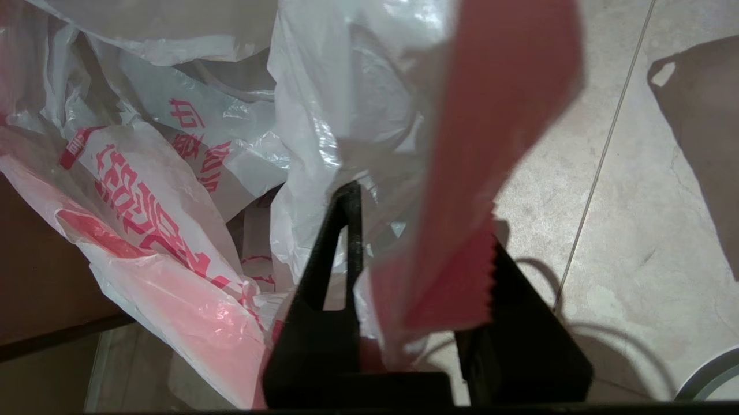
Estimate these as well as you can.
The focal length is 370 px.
- Looking at this photo, what's the depth of pixel 29,324 (cm)?
= 48.9
- In this image, is pixel 541,154 over 20 cm away from the camera?
= Yes.
- Does pixel 631,329 lie beyond 66 cm of the camera?
= No.
- the camera and pixel 515,247 less than 100 cm apart?
= Yes.
